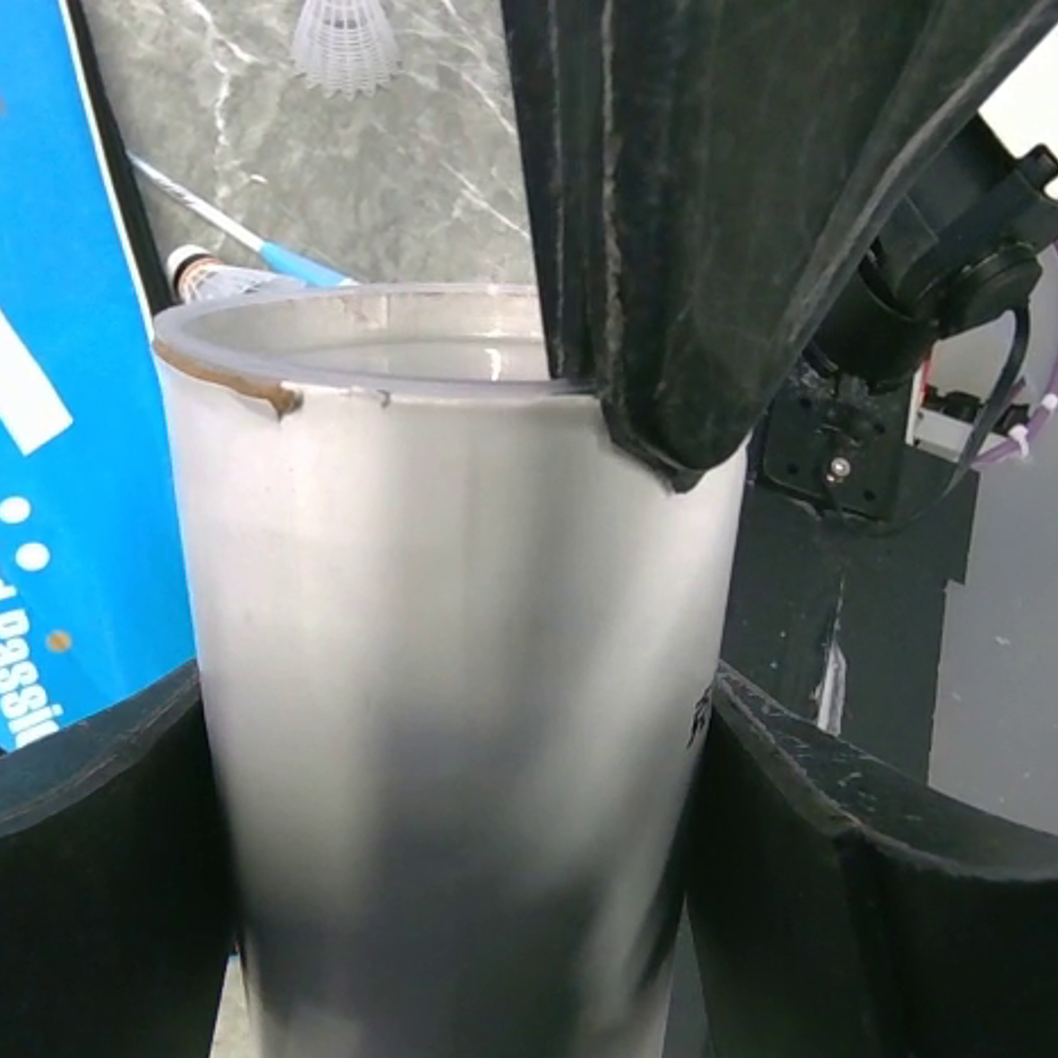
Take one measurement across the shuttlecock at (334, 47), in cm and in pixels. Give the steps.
Physical size ~ 5.9 cm
Opposite edges: (293, 47), (395, 47)
Apparent size = 395 - 293 = 102 px
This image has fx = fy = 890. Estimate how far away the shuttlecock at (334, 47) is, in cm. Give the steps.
Depth = focal length * physical size / apparent size = 890 * 5.9 / 102 = 51.5 cm
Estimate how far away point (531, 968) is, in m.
0.094
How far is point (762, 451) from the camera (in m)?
0.435
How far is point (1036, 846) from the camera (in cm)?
6.8
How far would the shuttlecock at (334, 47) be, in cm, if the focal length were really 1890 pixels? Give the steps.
Depth = focal length * physical size / apparent size = 1890 * 5.9 / 102 = 109.3 cm
